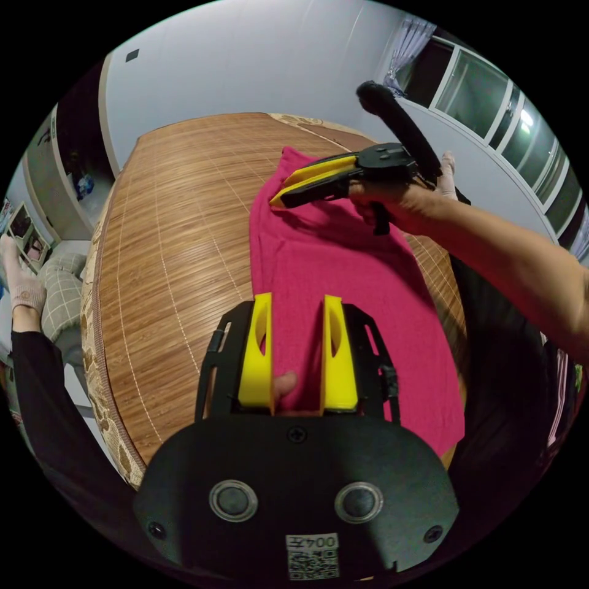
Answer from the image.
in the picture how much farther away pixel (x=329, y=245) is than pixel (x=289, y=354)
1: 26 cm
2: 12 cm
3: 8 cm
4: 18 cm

3

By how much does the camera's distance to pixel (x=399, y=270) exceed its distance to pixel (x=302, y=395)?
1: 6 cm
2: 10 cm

2

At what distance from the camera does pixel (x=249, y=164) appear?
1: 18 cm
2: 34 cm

2

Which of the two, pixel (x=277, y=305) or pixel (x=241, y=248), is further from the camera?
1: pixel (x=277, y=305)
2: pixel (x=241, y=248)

2

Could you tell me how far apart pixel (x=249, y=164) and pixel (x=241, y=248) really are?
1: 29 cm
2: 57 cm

1

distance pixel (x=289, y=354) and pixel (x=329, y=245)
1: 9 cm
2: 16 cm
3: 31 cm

2

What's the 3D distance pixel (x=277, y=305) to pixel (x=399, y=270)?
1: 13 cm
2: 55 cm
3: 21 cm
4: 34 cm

3

